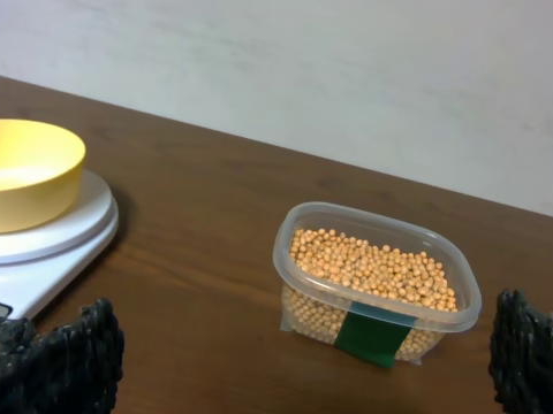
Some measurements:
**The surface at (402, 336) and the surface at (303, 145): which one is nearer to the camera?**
the surface at (402, 336)

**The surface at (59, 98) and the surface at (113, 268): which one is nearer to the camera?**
the surface at (113, 268)

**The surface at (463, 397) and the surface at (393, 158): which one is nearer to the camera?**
the surface at (463, 397)

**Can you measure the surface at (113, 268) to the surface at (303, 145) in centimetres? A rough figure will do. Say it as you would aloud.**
thirty-seven centimetres

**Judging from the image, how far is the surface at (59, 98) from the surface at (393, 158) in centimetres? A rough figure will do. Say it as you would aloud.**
fifty-six centimetres

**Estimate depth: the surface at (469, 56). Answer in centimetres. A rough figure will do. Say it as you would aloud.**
fifty-one centimetres

